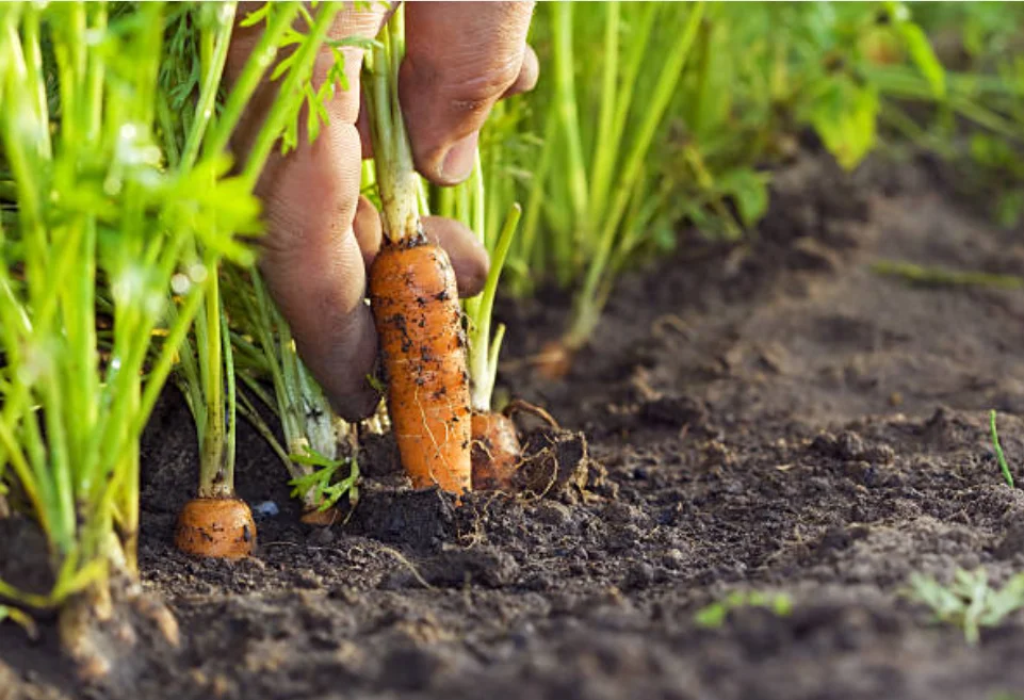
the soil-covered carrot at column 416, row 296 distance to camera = 41.3 cm
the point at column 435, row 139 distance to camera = 41.0 cm
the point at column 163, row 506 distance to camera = 42.3 cm
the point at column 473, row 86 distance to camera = 40.0 cm
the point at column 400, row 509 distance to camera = 40.8 cm
